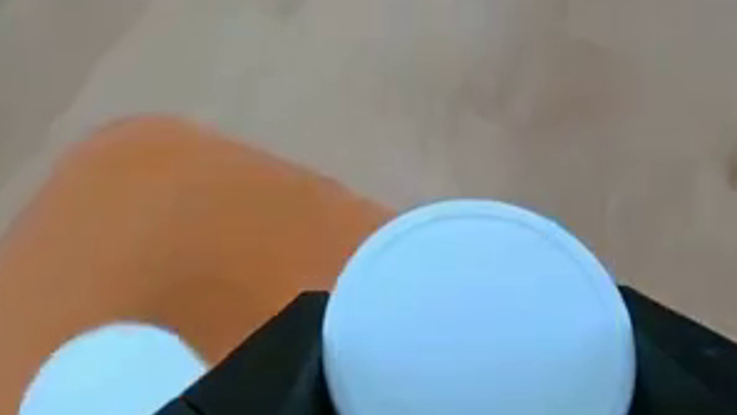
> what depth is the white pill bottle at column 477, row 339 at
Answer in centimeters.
8.9cm
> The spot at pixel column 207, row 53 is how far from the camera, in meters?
0.265m
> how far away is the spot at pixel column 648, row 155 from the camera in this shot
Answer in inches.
9.9in
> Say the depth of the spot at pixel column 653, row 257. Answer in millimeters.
235mm
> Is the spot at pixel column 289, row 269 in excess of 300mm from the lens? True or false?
false
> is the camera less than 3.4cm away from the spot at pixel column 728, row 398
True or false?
false
